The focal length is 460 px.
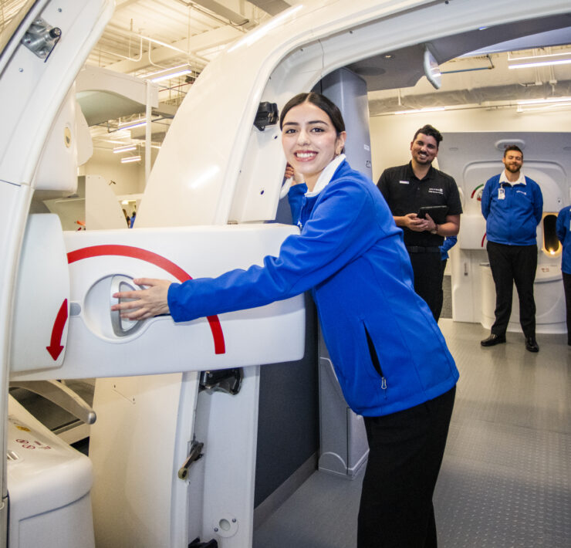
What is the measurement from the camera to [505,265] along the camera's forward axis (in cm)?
495

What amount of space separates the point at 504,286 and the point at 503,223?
26.9 inches

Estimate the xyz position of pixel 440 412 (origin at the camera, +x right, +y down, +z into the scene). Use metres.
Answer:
(0.45, 0.40, 1.33)

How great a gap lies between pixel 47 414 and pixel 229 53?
2789mm

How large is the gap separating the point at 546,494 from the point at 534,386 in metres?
1.64

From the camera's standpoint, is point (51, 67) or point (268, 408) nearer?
point (51, 67)

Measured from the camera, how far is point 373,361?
1.26 metres

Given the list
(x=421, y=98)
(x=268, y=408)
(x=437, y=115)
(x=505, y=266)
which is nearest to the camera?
(x=268, y=408)

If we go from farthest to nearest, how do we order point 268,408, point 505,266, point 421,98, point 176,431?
point 421,98
point 505,266
point 268,408
point 176,431

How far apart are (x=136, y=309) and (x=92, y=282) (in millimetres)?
118

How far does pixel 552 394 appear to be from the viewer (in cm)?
367

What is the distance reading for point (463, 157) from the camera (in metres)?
5.38

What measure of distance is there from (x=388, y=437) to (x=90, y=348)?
2.70 feet

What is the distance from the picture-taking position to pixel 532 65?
21.0 ft

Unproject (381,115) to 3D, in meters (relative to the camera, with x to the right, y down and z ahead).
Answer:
(2.36, -3.90, 11.35)

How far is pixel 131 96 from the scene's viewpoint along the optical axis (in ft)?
8.27

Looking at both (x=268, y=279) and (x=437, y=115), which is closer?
(x=268, y=279)

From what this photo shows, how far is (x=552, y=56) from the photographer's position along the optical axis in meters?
6.12

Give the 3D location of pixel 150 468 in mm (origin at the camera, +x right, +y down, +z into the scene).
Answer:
(-447, 644, 1532)

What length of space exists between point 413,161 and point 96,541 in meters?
2.75

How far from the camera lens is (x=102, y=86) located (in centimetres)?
239

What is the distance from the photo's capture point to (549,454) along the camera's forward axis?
9.13 ft

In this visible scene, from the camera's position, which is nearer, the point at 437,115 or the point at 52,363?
the point at 52,363
